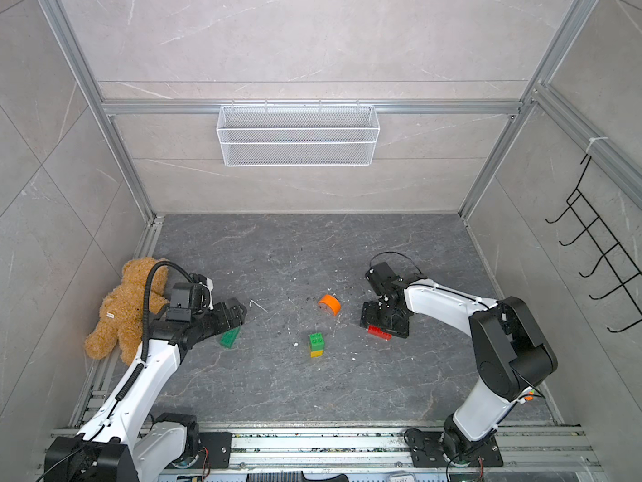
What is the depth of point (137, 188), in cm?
114.5
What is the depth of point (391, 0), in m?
0.754
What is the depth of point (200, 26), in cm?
79.3
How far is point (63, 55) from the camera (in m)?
0.811
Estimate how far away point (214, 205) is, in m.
1.241
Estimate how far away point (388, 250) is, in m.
1.136
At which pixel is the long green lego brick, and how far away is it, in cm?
(228, 338), 90.8 cm
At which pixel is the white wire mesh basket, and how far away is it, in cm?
(246, 141), 95.5 cm
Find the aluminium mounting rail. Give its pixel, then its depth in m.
(545, 448), 0.766 m
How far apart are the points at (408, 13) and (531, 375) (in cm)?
79.0
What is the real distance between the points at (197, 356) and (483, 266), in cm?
97.3
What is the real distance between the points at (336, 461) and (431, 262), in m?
0.663
